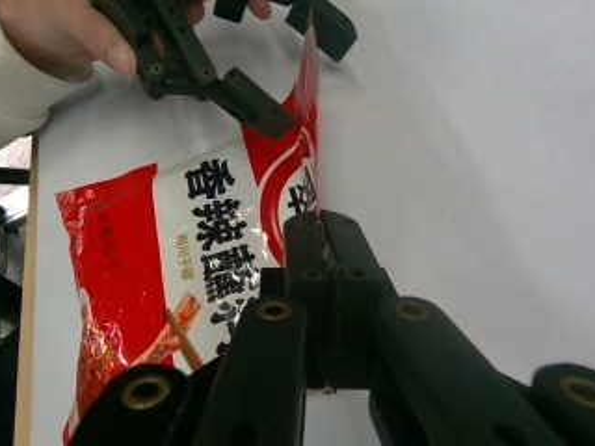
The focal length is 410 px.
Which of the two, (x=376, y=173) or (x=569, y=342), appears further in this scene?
(x=376, y=173)

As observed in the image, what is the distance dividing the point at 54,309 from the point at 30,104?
15.1cm

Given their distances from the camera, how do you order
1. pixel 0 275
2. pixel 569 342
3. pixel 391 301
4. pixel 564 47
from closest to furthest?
1. pixel 391 301
2. pixel 569 342
3. pixel 564 47
4. pixel 0 275

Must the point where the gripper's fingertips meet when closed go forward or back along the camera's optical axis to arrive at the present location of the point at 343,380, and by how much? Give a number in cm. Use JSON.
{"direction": "back", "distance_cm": 3.1}

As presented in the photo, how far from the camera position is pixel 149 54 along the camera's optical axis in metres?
0.182

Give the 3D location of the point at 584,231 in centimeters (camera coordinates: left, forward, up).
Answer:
(-11.7, 16.7, -0.3)

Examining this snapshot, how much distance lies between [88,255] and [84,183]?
0.074 metres

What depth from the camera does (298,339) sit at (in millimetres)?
65

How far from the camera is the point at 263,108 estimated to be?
190mm

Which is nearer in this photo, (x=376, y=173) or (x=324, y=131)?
(x=376, y=173)

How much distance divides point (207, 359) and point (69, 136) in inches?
8.60

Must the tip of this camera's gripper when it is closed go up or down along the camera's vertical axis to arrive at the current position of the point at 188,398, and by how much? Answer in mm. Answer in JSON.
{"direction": "down", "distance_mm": 18}

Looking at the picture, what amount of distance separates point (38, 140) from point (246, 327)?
32.4 cm

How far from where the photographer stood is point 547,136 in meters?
0.189

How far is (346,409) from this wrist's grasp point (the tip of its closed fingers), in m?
0.089

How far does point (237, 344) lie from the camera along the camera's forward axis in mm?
64

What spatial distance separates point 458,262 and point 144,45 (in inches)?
6.75

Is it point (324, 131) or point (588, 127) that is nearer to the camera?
point (588, 127)

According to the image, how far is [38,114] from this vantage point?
0.957 feet

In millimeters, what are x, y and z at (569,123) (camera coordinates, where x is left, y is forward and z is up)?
(-125, 188, 46)

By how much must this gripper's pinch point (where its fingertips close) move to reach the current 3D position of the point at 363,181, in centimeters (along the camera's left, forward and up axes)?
(-2.9, 9.5, 2.8)

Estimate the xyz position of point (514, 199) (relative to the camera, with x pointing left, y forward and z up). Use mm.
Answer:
(-96, 181, 10)

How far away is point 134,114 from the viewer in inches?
11.24

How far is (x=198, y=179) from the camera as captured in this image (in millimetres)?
227

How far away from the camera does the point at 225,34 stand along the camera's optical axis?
293mm

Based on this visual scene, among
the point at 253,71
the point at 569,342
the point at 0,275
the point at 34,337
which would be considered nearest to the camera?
the point at 569,342

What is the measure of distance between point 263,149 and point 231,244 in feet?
0.192
